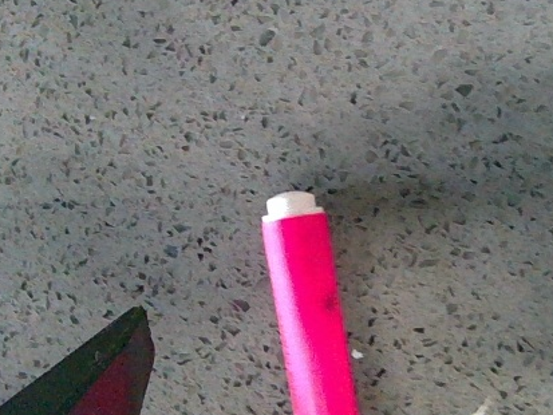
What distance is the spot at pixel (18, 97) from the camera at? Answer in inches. 6.2in
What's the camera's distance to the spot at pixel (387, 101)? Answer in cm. 12.8cm
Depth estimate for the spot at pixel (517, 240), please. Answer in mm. 120mm
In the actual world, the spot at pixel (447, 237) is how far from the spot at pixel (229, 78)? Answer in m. 0.068m
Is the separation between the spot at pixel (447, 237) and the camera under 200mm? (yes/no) Yes
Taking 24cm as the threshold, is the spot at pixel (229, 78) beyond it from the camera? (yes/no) No
